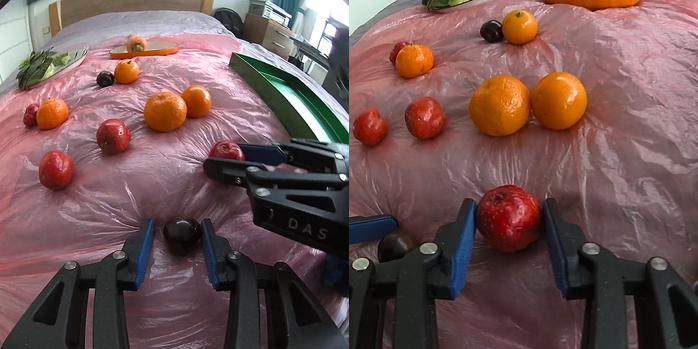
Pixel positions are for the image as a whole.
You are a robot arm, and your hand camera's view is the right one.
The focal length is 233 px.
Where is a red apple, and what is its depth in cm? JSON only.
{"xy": [508, 216], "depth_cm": 9.7}
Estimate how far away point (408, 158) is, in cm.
15.6
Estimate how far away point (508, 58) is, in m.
0.210
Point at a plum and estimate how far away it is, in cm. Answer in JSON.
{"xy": [395, 246], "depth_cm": 11.1}
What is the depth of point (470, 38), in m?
0.261
